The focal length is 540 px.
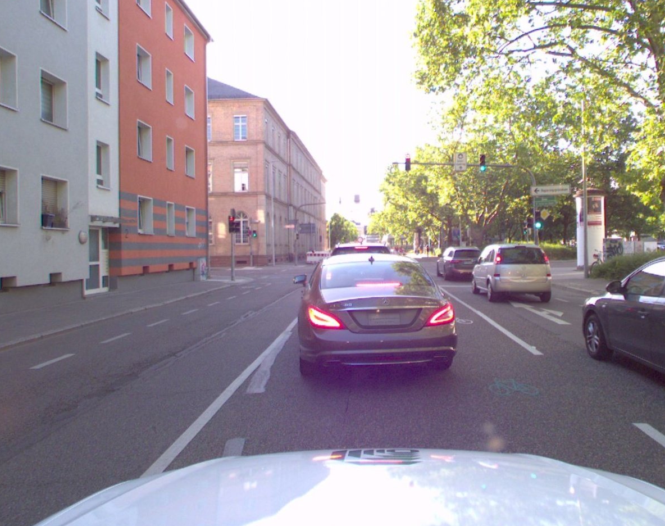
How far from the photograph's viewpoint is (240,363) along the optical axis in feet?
24.8

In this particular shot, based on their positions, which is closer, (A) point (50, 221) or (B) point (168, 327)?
(B) point (168, 327)

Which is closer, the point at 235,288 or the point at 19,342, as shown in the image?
the point at 19,342

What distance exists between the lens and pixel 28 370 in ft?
25.3

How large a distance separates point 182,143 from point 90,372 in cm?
1884

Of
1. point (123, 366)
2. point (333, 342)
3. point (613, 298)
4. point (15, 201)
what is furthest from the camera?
point (15, 201)

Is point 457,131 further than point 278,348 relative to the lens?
Yes

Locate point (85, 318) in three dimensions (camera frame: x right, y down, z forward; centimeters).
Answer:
(-550, 122, 1272)

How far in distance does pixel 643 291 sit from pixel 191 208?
22323 mm

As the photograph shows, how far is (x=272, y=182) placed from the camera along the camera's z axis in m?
45.2

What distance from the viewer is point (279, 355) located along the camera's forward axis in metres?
7.91

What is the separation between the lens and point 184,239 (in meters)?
24.8

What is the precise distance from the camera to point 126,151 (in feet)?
62.9

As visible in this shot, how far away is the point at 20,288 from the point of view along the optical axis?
546 inches

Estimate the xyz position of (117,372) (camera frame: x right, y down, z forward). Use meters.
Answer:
(-2.78, 1.40, 7.39)

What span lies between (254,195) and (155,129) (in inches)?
918

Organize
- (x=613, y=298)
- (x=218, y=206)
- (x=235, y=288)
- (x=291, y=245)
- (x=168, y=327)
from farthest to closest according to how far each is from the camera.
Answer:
(x=291, y=245) → (x=218, y=206) → (x=235, y=288) → (x=168, y=327) → (x=613, y=298)

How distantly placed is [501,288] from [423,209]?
5438 centimetres

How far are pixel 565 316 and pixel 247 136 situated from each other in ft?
123

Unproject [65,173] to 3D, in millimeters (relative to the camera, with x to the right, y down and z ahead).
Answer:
(-7325, -2460, 15507)

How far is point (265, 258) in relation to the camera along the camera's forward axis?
44966 millimetres

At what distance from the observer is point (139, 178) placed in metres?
20.3

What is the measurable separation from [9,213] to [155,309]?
408 cm
